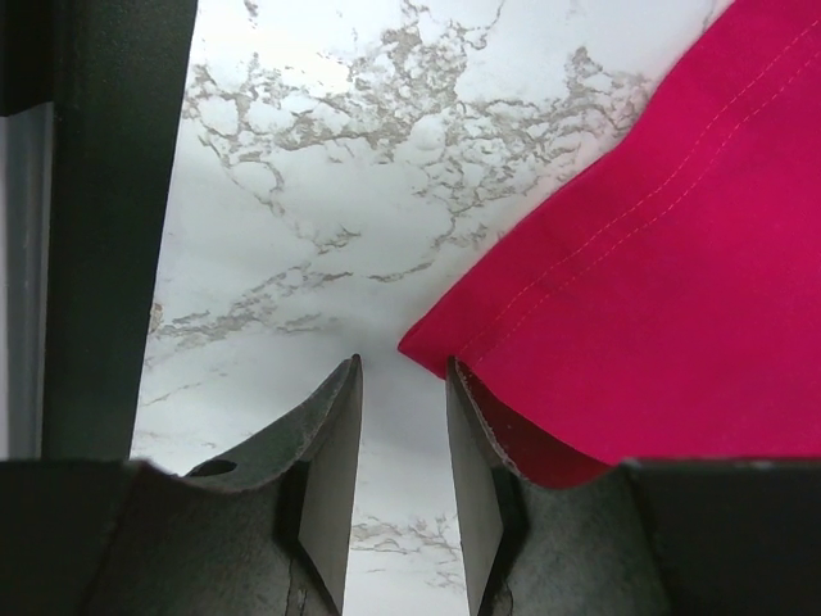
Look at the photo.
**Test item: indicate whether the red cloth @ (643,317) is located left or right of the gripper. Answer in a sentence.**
Relative to my fingers, the red cloth is on my right.

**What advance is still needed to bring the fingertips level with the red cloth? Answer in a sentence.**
The fingertips would draw even with the red cloth after a forward move of 12 mm.

